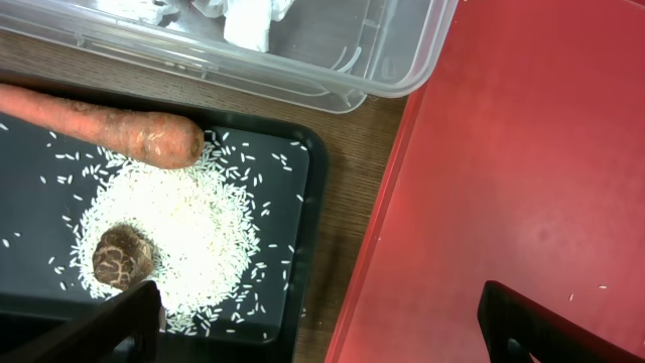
Which direction and how far sideways to align the fingertips with the orange carrot seen at (100,128)? In centimeters, please. Use signs: + is right.
-14.0

20cm forward along the gripper axis — would that still leave it short of the black tray seen at (30,211)? Answer yes or no.
no

In gripper-forward terms, how far away is the orange carrot seen at (100,128) from the tips? In centimeters, please.
12.8

Operator check: the black tray seen at (30,211) left or right of TCP?
left

In the hand cam, gripper up or down to aim squarely at the orange carrot seen at (100,128)?
up

